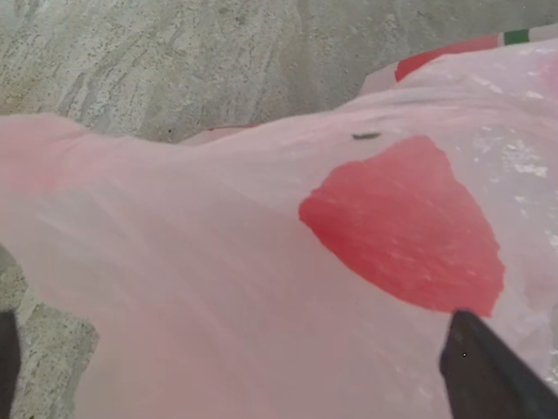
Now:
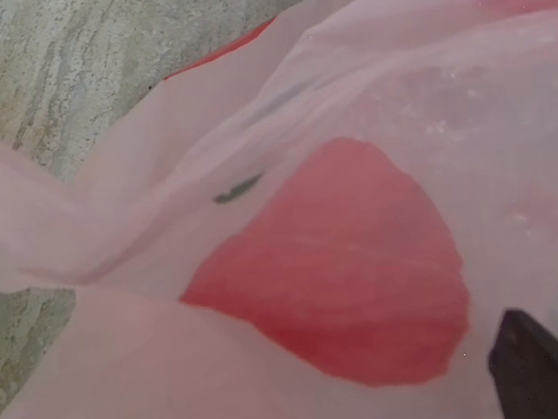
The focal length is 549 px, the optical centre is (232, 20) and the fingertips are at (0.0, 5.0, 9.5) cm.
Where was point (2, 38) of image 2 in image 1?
[33, 60]
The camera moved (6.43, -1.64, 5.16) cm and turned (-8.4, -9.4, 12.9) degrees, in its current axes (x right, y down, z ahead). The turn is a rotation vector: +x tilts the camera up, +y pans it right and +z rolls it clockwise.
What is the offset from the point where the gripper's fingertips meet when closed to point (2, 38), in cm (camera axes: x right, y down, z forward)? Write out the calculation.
Same point in image 1: (33, 60)
Lens distortion: small
With the camera's turn undone = (33, 60) rotated by (8.4, 9.4, -12.9) degrees = (134, 11)
Parallax in x = 134 - 2 = 132 px
Pixels from centre = 134 - 232 = -98 px
Depth = (focal length · move right - pixels from centre · move ahead) / parallax = (549 · 6.43 - (-98) · 5.16) / 132 = (3530.07 - (-505.68)) / 132 = 4035.75 / 132 = 30.6 cm
Right of the camera = (x - centre x) · depth / focal length = (2 - 232) · 30.6 / 549 = -12.8 cm
Down from the camera = (y - centre y) · depth / focal length = (38 - 20) · 30.6 / 549 = 1.0 cm
Offset = (right, down, depth) - fingertips = (-12.8, 1.0, 30.6) - (0.0, 5.0, 9.5) = (-12.8, -4.0, 21.1) cm
Between the fingers? no
